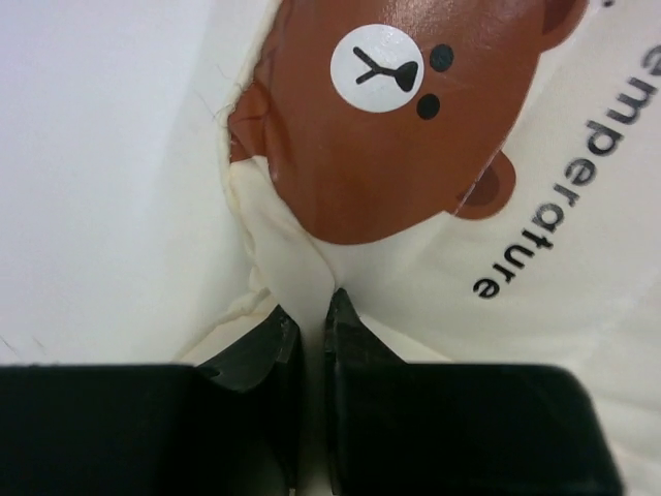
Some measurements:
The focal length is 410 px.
<question>Give the 3D distance separating the spot at (492, 131) and the pillow at (578, 300).
1. 8 cm
2. 16 cm</question>
<answer>1</answer>
<question>whats closer to the camera the spot at (19, 137) or the spot at (276, 312)
1. the spot at (276, 312)
2. the spot at (19, 137)</question>
<answer>1</answer>
<question>how far apart the spot at (190, 240) and the spot at (19, 137)
1. 19 cm
2. 9 cm
3. 13 cm
4. 28 cm</question>
<answer>2</answer>
